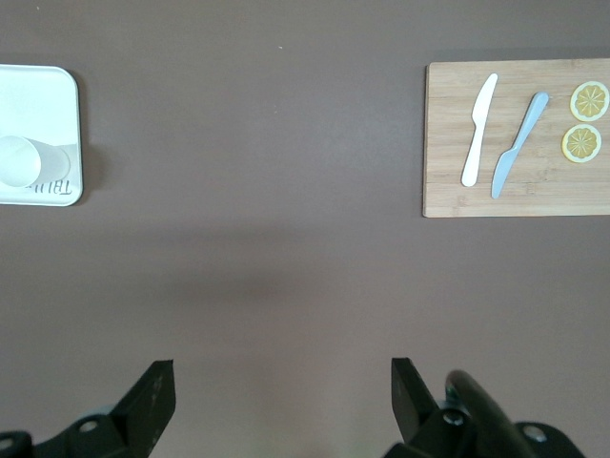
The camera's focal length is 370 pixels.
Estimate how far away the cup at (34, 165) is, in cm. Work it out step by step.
Real size ≈ 6.5 cm
Opposite edges: (34, 140), (34, 184)
Size in pixels = 184 - 140 = 44 px
Depth = focal length × real size / size in pixels = 370 × 6.5 / 44 = 54.7 cm
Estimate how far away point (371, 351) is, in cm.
64.7
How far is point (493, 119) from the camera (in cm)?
57.2
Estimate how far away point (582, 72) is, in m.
0.560
